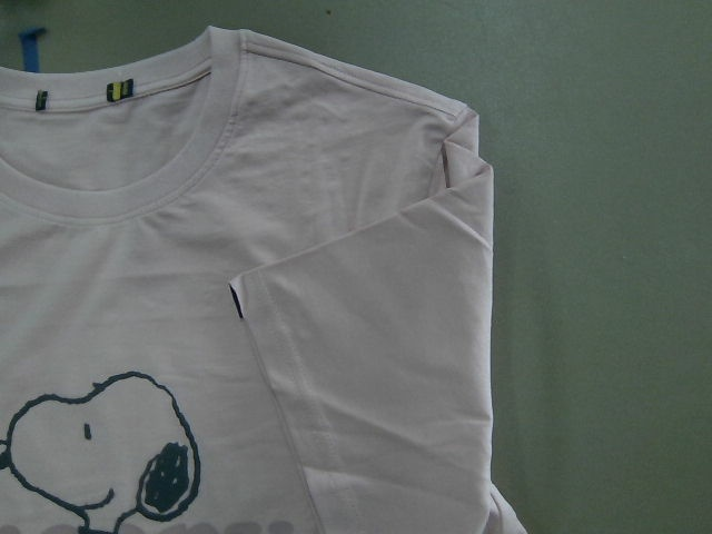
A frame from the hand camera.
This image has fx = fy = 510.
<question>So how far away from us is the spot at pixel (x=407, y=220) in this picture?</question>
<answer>Estimated at 27.3 cm.</answer>
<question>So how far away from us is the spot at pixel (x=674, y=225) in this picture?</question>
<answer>Estimated at 26.1 cm.</answer>
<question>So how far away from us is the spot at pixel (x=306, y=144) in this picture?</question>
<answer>Estimated at 28.8 cm.</answer>
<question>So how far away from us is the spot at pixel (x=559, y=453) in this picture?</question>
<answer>Estimated at 25.4 cm.</answer>
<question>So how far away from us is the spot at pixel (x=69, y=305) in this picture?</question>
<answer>Estimated at 29.2 cm.</answer>
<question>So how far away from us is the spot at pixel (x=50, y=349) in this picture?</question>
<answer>Estimated at 29.0 cm.</answer>
